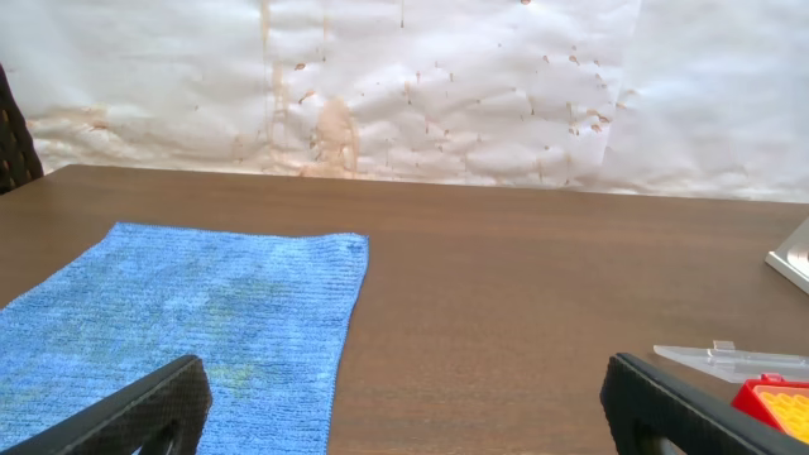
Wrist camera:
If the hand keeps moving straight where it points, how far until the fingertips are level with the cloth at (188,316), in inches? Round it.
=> 8 in
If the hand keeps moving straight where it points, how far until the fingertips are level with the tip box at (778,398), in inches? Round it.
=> 4 in
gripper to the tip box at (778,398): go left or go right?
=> right
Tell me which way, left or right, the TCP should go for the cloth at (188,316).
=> left
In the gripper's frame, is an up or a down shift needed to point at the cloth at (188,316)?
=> down
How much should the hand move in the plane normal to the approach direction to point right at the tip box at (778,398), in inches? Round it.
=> right by 8 in, down by 5 in
